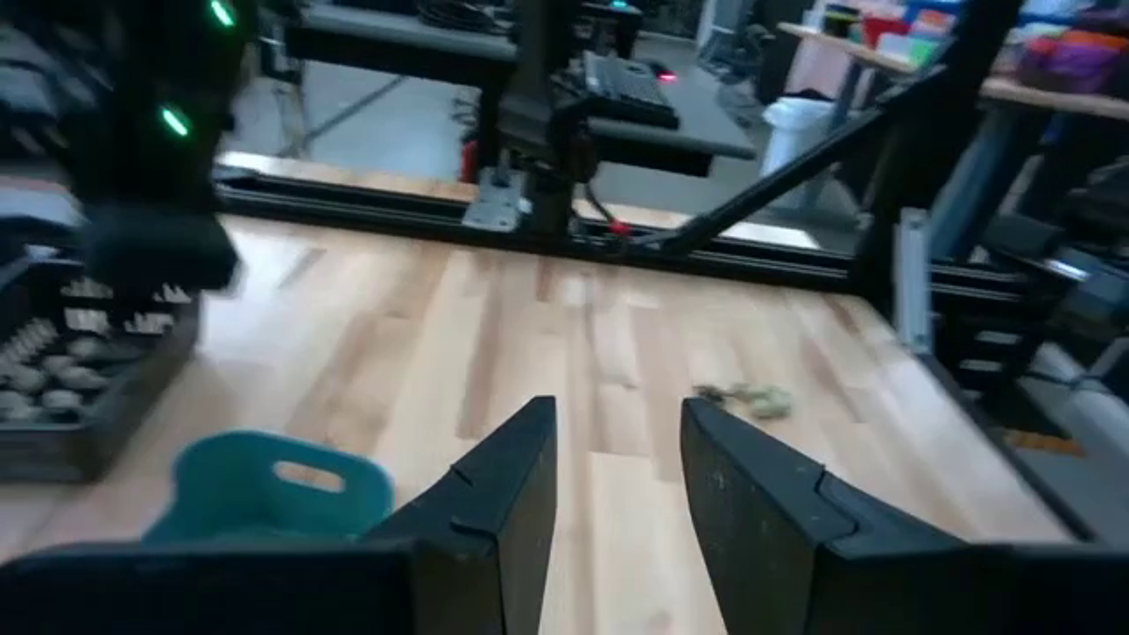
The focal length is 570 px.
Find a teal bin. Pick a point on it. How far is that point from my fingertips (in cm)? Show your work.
Where the fingertips would meet: pixel (622, 422), depth ≈ 11.0 cm
Teal bin: pixel (240, 503), depth ≈ 27.4 cm
Ahead = object depth − fingertip depth = 27.4 − 11.0 = 16.4 cm
Right of the fingertips ≈ -16.9 cm
Down from the fingertips ≈ 6.8 cm
Straight-line distance = √(ahead² + right² + down²) = √(16.4² + (-16.9)² + 6.8²) = 24.5 cm
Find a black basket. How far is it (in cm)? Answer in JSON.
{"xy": [60, 447], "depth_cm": 27.1}
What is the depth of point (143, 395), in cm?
32.6
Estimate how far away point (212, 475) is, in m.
0.262
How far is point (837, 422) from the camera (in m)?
0.435
